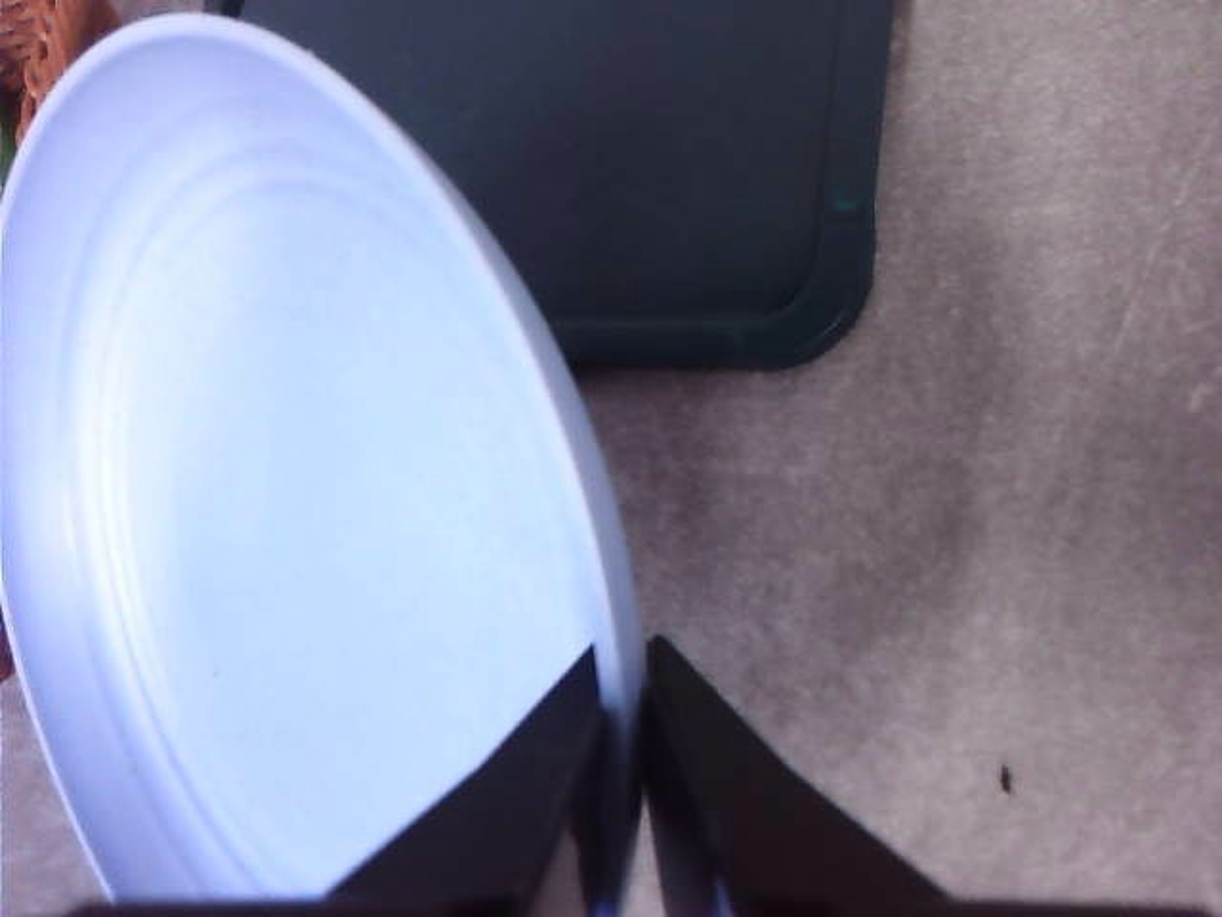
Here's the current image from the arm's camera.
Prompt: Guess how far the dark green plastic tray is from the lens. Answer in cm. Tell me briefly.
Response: About 23.5 cm.

